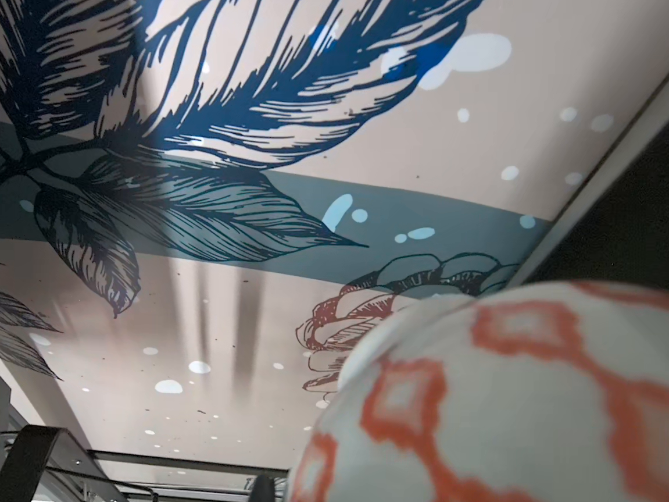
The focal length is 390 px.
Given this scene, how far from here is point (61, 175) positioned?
22.8 centimetres

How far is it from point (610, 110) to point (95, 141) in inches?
10.48

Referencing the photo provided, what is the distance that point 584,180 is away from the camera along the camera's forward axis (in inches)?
8.99

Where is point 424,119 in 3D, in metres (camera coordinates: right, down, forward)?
(0.045, -0.062, 0.210)

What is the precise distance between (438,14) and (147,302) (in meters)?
0.277

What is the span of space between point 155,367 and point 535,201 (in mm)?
360

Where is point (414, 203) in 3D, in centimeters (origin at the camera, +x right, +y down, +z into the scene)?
(4.6, -2.6, 24.5)

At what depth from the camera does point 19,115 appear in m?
0.201

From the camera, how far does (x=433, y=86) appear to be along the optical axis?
0.651 feet

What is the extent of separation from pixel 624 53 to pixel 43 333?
0.457 m

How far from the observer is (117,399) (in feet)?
1.416

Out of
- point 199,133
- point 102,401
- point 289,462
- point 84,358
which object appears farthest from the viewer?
point 289,462

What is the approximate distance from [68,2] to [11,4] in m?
0.027

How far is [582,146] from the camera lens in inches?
8.51

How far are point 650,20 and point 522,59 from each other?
45mm

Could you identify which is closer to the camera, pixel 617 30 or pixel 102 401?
pixel 617 30

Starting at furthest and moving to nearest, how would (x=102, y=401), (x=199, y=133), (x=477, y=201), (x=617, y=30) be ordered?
1. (x=102, y=401)
2. (x=477, y=201)
3. (x=199, y=133)
4. (x=617, y=30)

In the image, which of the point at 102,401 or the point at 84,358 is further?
the point at 102,401

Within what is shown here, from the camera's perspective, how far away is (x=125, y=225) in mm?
257

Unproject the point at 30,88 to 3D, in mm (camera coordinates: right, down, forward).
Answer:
(-160, -80, 192)

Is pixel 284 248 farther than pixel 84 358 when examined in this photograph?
No

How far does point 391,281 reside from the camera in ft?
0.962

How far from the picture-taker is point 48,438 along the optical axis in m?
0.166
